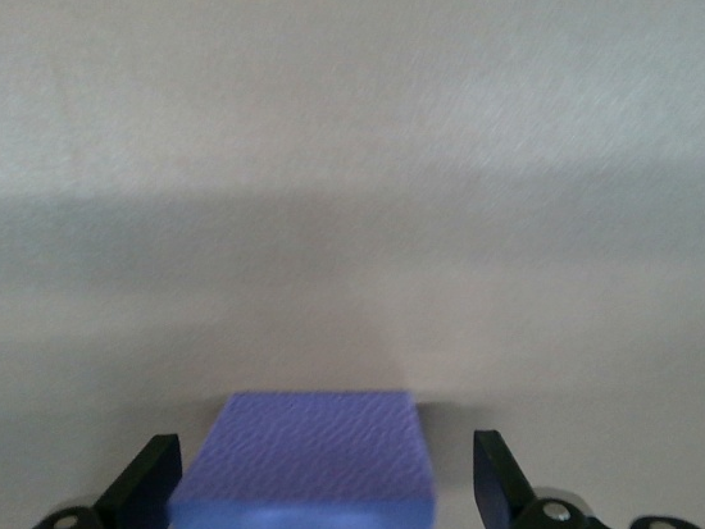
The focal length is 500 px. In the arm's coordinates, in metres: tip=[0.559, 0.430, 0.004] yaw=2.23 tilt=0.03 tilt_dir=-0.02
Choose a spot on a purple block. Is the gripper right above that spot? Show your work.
Purple block: pixel (303, 480)
Where the gripper would land: (328, 441)
Offset right in the image ≈ -0.003 m
Offset up in the image ≈ 0.010 m (as if seen from straight overhead; perspective puts the point's pixel below the landing spot)
Image right, in the arm's axes = (cos(yaw), sin(yaw)) = (cos(2.23), sin(2.23)) = (-0.612, 0.790)
Image up, in the arm's axes = (-sin(yaw), cos(yaw)) = (-0.790, -0.612)
Move = offset right · image right + offset up · image up = -0.003 · (-0.612, 0.790) + 0.010 · (-0.790, -0.612) = (-0.006, -0.008) m
New position = tip + move = (0.559, 0.430) + (-0.006, -0.008) = (0.553, 0.422) m
Length of the move = √((-0.006)² + (-0.008)²) = 0.010 m
Lined up (within 0.02 m)? 0.010 < 0.02, so yes
